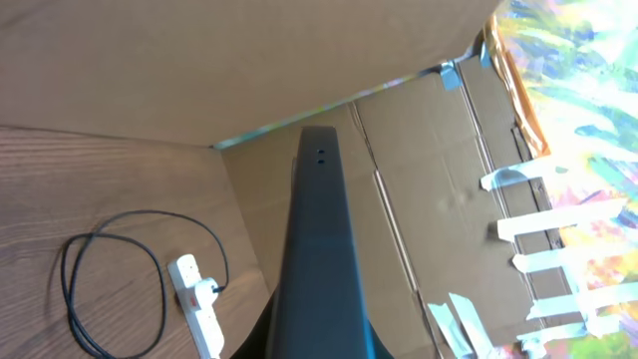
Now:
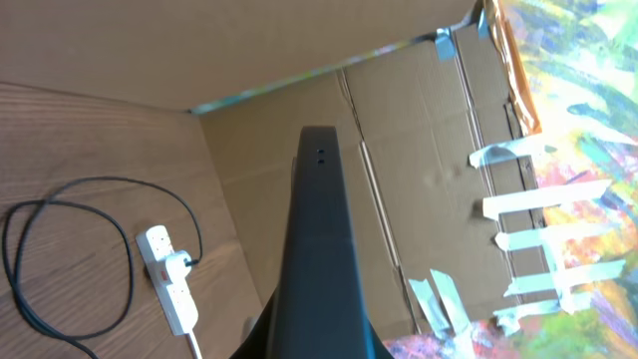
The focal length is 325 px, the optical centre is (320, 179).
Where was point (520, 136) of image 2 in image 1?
[530, 158]
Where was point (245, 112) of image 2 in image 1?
[264, 145]
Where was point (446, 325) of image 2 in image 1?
[468, 351]
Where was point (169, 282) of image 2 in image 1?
[198, 308]
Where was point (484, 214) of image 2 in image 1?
[500, 236]
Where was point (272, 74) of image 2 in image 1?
[289, 110]
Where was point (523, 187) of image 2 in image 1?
[537, 209]
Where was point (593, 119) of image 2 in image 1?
[601, 139]
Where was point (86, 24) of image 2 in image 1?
[134, 81]
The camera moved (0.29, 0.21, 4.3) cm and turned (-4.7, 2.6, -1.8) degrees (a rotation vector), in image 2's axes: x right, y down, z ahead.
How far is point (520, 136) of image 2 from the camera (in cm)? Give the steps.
Match in image 1: (530, 158)
Lens distortion: small
Corrected for the turn = (530, 158) rotated by (4.7, -2.6, 1.8) degrees = (512, 138)
Shift in x = 512 - 520 = -8 px, too small to triangulate
Estimated depth ~ 87.0 cm
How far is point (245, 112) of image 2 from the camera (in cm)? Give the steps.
Match in image 1: (264, 145)
Lens distortion: small
Corrected for the turn = (264, 145) rotated by (4.7, -2.6, 1.8) degrees = (249, 115)
Shift in x = 249 - 245 = 4 px, too small to triangulate
Estimated depth ~ 93.4 cm
